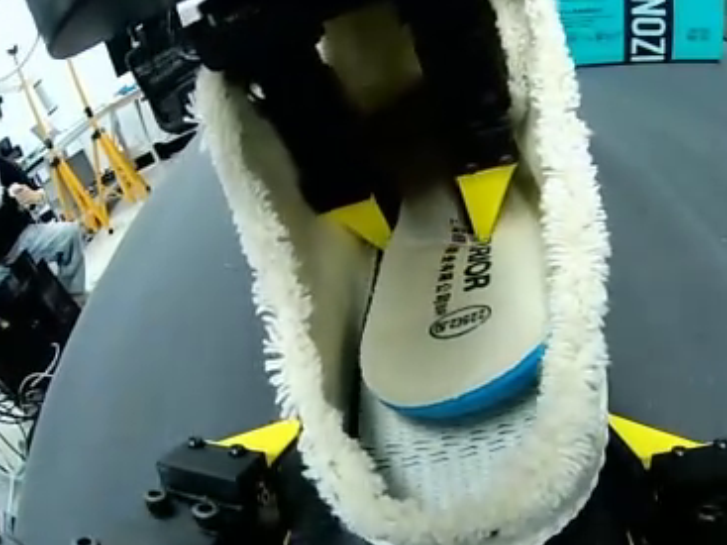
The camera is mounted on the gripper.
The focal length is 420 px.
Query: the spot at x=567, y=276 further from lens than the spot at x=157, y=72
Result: No.
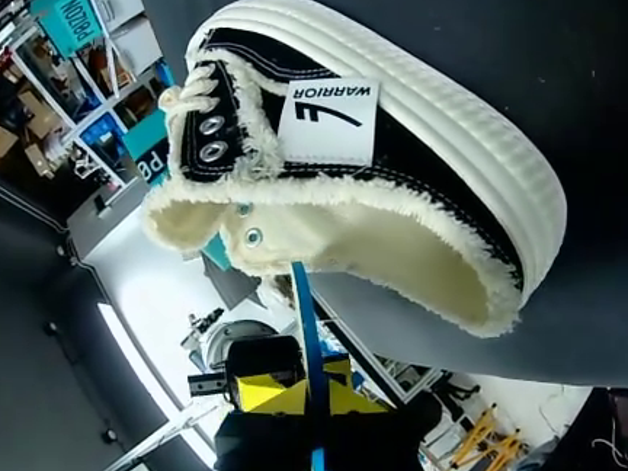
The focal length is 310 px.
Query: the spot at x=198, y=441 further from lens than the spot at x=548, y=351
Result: Yes.
